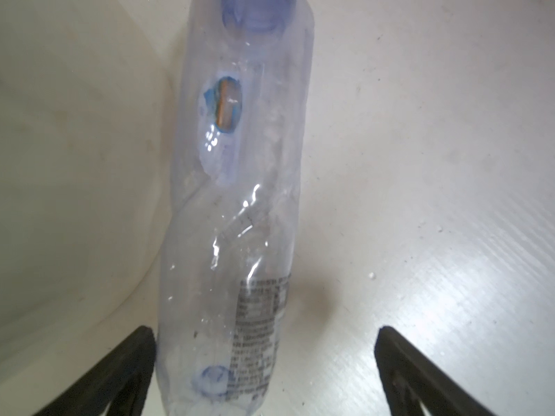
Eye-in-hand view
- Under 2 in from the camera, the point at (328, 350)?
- Nope.
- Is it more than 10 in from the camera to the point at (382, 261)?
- Nope.
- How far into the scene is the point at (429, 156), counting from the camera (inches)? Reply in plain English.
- Its depth is about 4.6 in.
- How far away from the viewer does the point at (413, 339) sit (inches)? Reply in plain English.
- Close to 4.7 in.
